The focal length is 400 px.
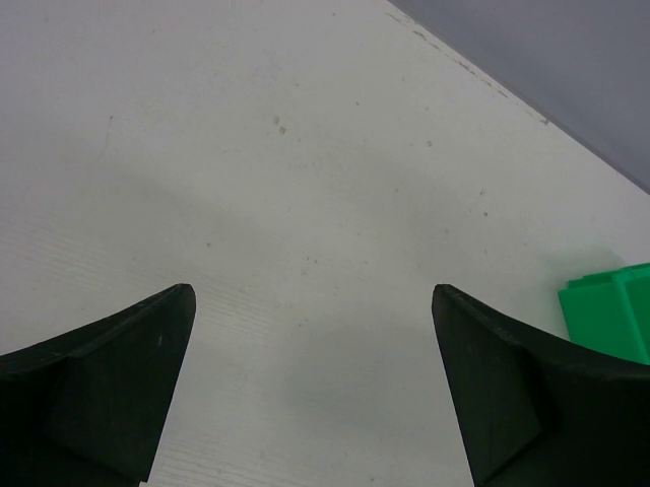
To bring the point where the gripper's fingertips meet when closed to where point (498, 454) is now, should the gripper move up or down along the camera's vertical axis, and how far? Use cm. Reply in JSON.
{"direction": "down", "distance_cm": 2.4}

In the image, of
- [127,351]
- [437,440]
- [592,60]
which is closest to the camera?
[127,351]

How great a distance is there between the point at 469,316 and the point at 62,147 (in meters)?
0.309

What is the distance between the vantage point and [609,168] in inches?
24.55

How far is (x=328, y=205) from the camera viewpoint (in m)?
0.375

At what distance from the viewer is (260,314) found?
0.322 meters

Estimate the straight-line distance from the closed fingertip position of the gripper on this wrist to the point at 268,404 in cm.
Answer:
19.3

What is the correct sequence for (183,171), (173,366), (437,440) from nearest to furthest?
(173,366) → (183,171) → (437,440)

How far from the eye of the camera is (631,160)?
0.642 metres

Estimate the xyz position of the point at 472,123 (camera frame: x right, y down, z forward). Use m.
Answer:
(0.179, -0.156, 0.498)

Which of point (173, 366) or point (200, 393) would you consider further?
point (200, 393)

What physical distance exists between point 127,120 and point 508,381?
0.329m

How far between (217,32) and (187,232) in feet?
0.647

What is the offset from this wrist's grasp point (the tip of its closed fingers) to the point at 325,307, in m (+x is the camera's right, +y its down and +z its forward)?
(0.003, 0.030, 0.202)

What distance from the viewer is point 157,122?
0.322 meters

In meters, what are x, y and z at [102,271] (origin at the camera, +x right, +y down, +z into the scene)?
(-0.163, 0.018, 0.279)

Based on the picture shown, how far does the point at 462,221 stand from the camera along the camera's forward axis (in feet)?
1.474

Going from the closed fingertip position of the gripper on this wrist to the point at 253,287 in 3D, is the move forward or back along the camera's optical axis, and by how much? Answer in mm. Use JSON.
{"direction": "forward", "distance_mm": 177}

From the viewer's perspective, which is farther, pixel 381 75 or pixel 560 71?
pixel 560 71

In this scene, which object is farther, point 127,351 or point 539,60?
point 539,60

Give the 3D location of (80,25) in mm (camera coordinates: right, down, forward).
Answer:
(-201, -177, 314)

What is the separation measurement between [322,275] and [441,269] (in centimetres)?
14.0

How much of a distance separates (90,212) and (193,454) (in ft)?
0.618

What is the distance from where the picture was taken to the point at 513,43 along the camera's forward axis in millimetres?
513

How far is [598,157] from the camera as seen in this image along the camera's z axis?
65.0cm

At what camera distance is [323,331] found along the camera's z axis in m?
0.344

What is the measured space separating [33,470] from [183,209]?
10.17 inches
